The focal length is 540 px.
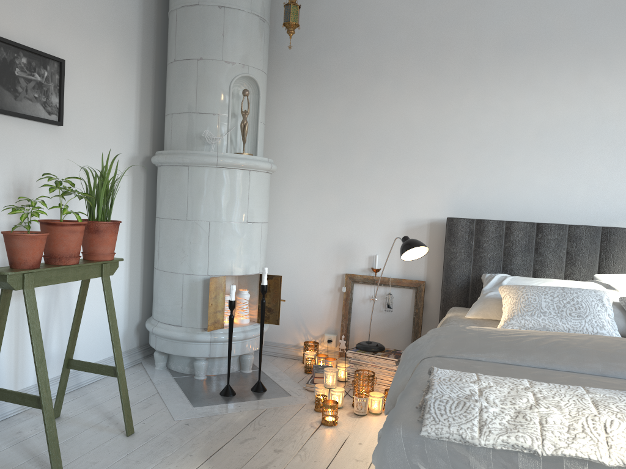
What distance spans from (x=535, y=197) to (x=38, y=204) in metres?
2.76

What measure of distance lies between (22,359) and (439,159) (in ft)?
8.52

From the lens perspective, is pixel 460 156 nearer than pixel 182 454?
No

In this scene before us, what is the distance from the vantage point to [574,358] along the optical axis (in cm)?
192

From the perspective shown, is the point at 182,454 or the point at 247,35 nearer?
the point at 182,454

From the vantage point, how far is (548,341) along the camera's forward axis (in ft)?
6.82

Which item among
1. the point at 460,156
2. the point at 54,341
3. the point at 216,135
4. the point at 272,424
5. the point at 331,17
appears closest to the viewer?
the point at 272,424

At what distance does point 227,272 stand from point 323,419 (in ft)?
3.35

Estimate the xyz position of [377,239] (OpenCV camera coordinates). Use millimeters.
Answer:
(425, -31, 3575)

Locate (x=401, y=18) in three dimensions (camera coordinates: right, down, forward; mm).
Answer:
(563, -1444, 3453)

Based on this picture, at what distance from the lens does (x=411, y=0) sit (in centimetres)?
343

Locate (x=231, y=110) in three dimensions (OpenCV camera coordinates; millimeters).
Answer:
(-491, -810, 3284)

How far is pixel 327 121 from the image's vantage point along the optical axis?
3.64m

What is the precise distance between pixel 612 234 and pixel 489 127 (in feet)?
3.04

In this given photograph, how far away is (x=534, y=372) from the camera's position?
1.85 m

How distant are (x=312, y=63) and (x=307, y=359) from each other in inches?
77.4

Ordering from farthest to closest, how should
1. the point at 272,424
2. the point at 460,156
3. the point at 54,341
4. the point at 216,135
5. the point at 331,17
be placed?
the point at 331,17 → the point at 460,156 → the point at 216,135 → the point at 54,341 → the point at 272,424

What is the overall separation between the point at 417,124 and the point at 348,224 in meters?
0.78

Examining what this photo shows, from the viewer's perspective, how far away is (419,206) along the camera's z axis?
3479 millimetres

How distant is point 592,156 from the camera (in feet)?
10.3

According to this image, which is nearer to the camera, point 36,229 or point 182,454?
point 182,454

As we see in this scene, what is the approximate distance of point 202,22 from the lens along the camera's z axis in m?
3.11

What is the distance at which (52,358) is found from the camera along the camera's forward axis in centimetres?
285
